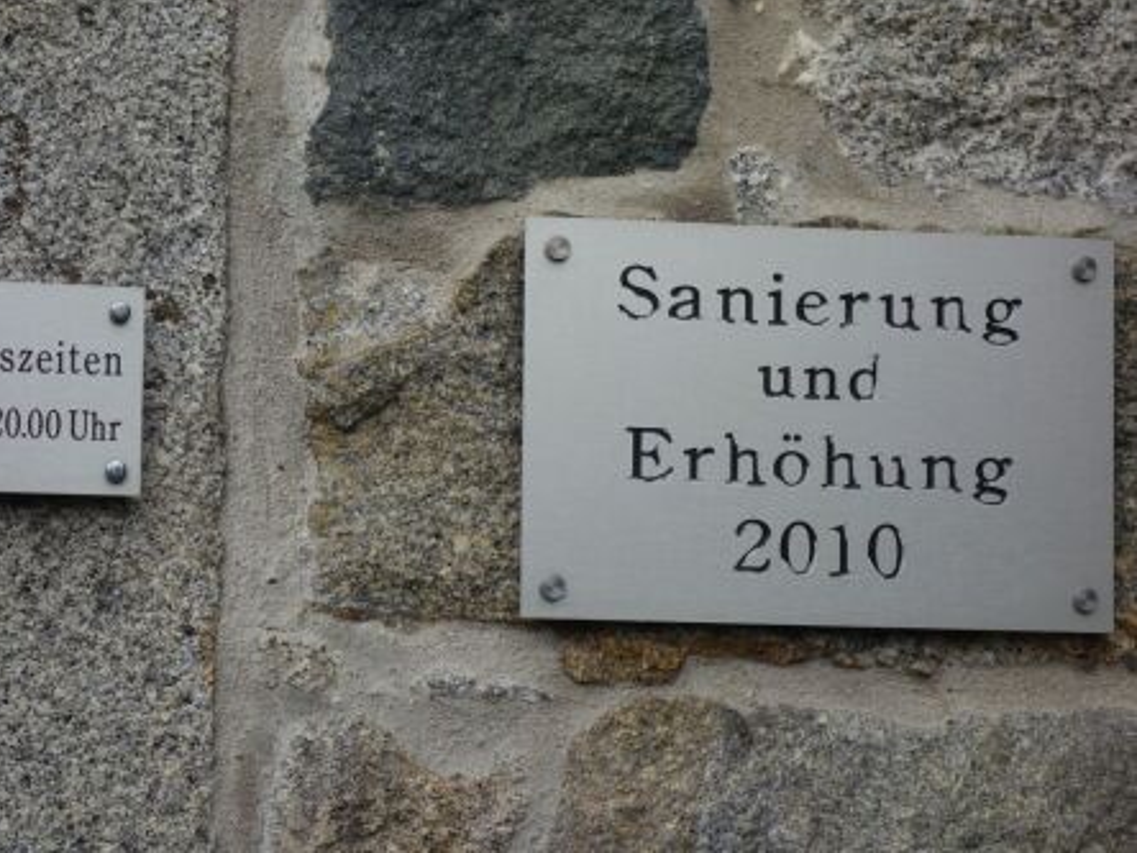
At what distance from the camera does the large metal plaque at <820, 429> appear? Close to 4.8 feet.
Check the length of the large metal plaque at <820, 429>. About 1.0 feet, I think.
